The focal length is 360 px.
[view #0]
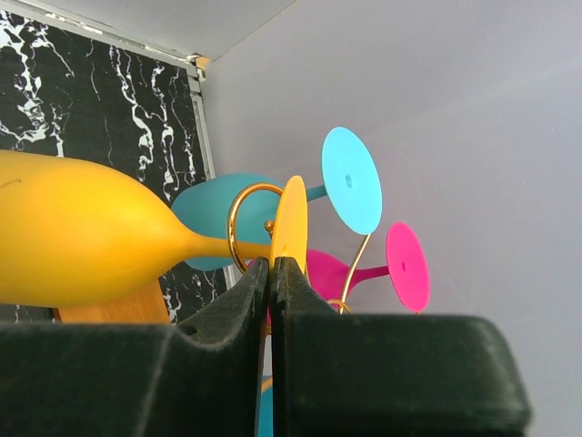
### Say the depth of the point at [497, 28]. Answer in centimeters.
Roughly 37.0cm

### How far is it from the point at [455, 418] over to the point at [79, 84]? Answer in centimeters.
Roughly 55.5cm

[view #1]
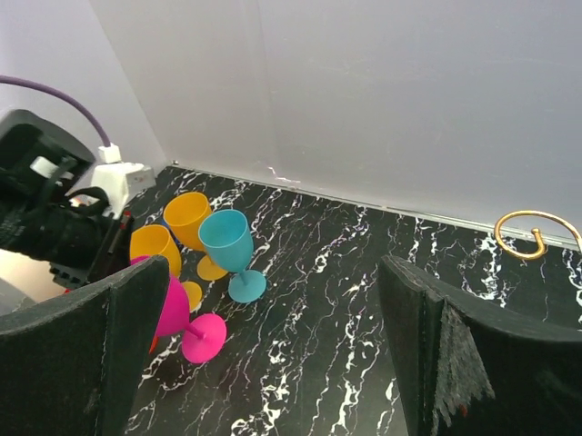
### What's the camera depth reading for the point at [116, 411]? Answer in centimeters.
Roughly 10.1cm

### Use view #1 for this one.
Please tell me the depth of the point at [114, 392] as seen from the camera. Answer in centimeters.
Roughly 10.0cm

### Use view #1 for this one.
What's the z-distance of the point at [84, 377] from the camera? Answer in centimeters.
Roughly 8.5cm

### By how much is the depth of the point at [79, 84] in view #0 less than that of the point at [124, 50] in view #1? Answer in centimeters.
37.6cm

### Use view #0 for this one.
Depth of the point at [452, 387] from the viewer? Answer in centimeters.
Roughly 3.0cm

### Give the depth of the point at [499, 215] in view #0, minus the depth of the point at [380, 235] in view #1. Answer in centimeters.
-35.5cm

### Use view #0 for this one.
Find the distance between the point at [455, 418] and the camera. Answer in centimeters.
Roughly 2.9cm

